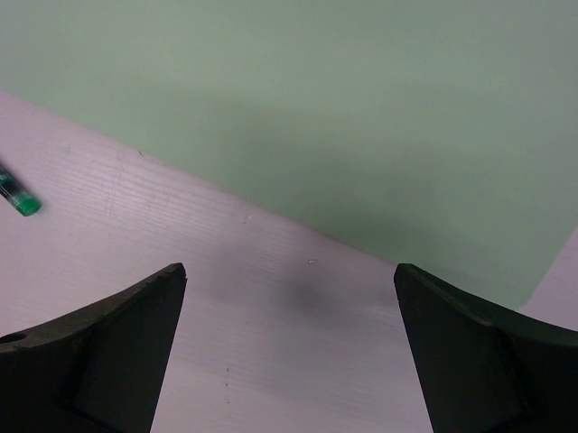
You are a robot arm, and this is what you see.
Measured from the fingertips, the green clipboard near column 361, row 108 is 3.3 in away.
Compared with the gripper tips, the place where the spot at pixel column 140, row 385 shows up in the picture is lower.
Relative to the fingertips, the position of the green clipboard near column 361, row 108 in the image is higher.
